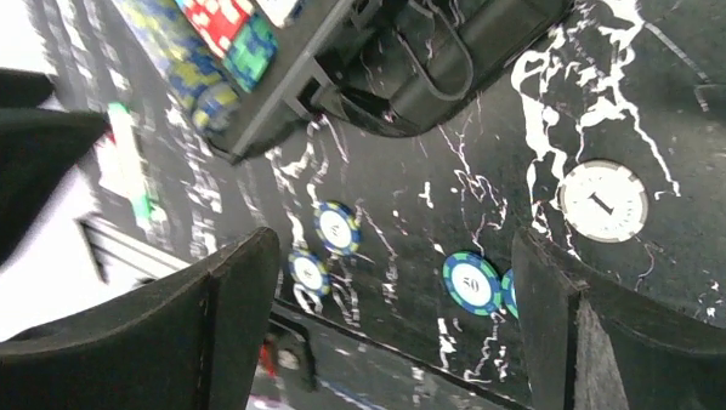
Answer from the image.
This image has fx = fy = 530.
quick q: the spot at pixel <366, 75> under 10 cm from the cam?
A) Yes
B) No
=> B)
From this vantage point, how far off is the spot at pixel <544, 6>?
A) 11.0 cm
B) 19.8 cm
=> B)
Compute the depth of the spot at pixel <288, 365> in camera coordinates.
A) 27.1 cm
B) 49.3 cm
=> B)
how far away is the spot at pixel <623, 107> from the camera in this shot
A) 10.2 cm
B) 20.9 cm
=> B)
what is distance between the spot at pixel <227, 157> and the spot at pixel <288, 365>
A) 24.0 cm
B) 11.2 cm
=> A)
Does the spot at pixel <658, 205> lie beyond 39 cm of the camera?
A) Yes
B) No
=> B)
